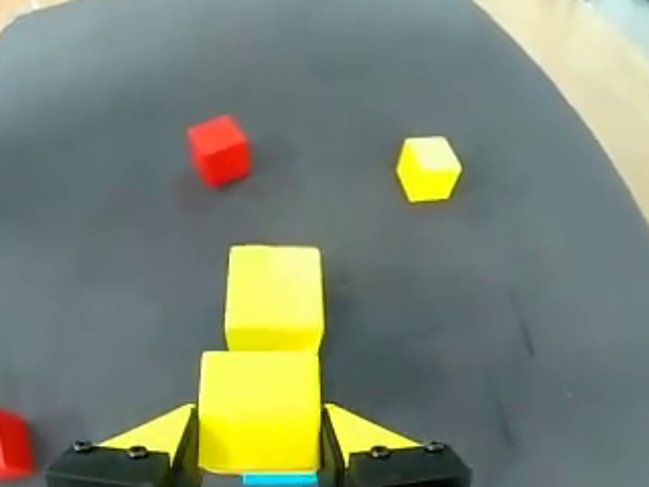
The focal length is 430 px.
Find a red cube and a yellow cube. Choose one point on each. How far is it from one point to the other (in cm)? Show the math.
Red cube: pixel (218, 143), depth ≈ 26.2 cm
Yellow cube: pixel (258, 396), depth ≈ 9.8 cm
Gap in the image plane ≈ 10.9 cm
Depth gap = 26.2 - 9.8 = 16.4 cm
Distance = √(gap in the image plane² + depth gap²) = √(10.9² + 16.4²) = 19.7 cm
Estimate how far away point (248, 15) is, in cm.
42.5
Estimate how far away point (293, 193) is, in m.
0.276
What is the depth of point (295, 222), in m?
0.264
